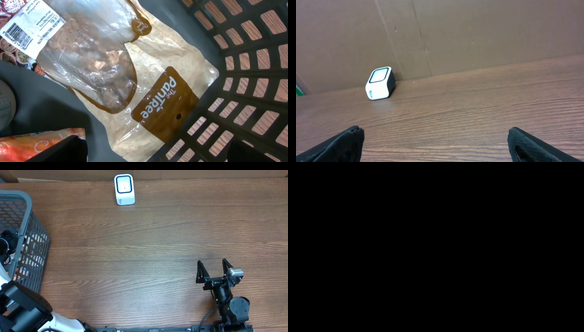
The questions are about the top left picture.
Across, is the white barcode label at (29,29) bigger than 2.1 centimeters?
Options: Yes | No
Answer: Yes
camera to the white barcode label at (29,29) distance pls
Options: 9.2 centimeters | 16.5 centimeters
Answer: 16.5 centimeters
